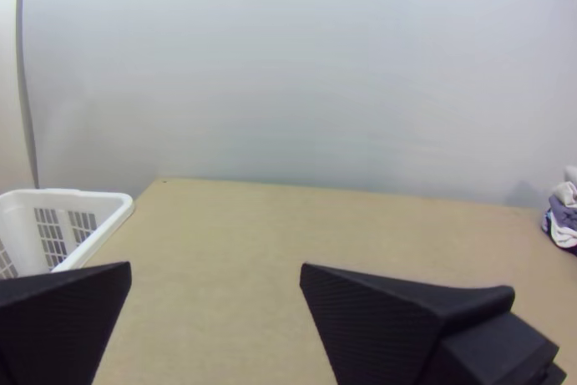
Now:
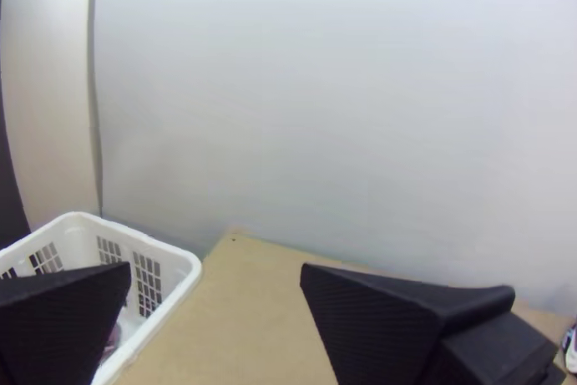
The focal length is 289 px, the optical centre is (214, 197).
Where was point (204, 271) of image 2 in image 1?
[136, 204]
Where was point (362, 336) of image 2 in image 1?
on the gripper
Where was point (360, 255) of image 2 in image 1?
[295, 173]
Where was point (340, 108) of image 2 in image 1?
[242, 35]
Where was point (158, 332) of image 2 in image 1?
[91, 257]
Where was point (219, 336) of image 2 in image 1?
[156, 250]
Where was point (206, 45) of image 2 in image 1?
[119, 7]
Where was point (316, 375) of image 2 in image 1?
[272, 268]
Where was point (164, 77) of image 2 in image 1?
[84, 43]
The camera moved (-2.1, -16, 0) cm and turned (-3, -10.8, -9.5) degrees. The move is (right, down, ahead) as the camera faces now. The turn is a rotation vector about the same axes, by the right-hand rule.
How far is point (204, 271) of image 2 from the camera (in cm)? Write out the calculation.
Match in image 1: (136, 204)
Lens distortion: small
With the camera's turn undone = (136, 204) rotated by (3, 10.8, 9.5) degrees = (193, 181)
Shift in y = 181 - 271 = -90 px
Pixels from centre = 181 - 197 = -16 px
Depth = (focal length * move down - pixels from centre * move ahead) / shift = (289 * (-16) - (-16) * 0) / (-90) = (-4624 - 0) / (-90) = -4624 / (-90) = 51.4 cm
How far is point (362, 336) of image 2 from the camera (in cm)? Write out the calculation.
Match in image 1: it moves with the camera, so can't triangulate
Estimated depth ≈ 6.5 cm
